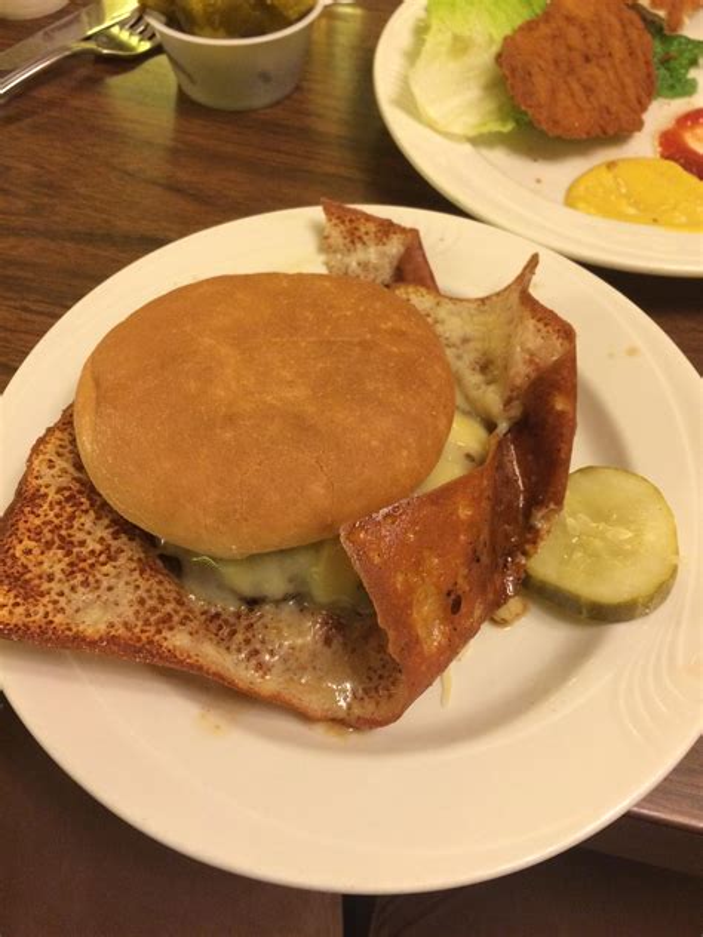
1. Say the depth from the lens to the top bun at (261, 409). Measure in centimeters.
approx. 36.7 cm
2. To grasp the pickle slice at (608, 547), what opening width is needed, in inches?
approx. 1.8 in
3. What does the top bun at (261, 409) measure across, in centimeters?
approx. 10.8 cm
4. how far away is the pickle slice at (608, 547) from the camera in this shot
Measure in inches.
approx. 15.4 in
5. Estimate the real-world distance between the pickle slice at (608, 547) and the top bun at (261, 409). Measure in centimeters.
approx. 11.3 cm
